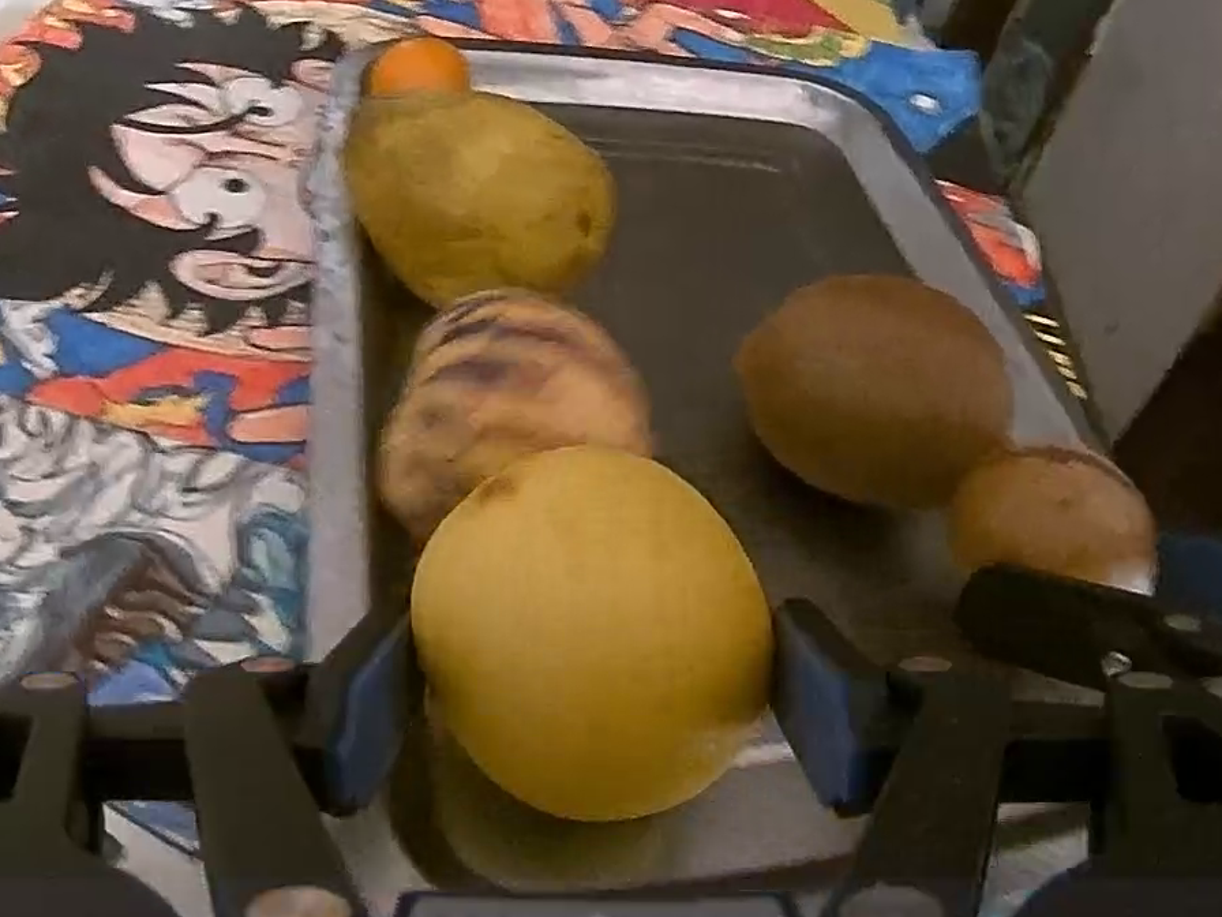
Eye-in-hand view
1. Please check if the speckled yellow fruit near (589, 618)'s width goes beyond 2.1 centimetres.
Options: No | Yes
Yes
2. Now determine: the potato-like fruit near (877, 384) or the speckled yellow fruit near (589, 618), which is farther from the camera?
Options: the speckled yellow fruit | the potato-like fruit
the potato-like fruit
